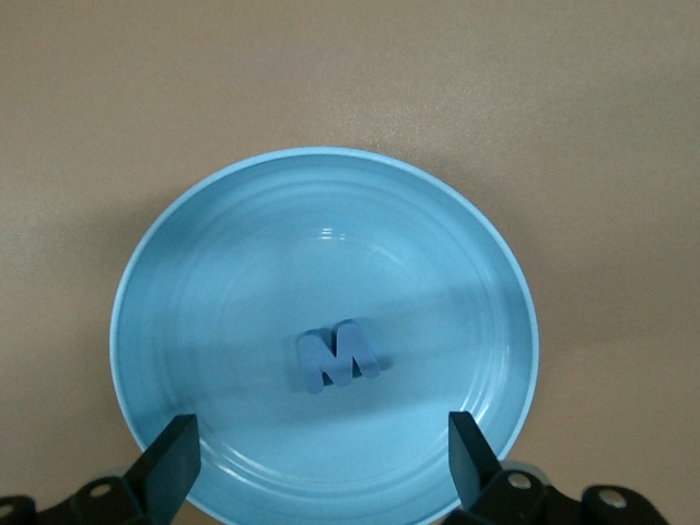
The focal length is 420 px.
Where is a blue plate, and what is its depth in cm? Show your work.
Location: (219, 284)
Edges: (109, 336), (538, 336)
Apparent size = 538 - 109 = 429 px
Real size ≈ 19.3 cm
Depth = focal length × real size / apparent size = 420 × 19.3 / 429 = 18.9 cm
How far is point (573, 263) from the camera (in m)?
0.209
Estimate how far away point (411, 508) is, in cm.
21.3
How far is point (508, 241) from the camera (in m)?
0.207
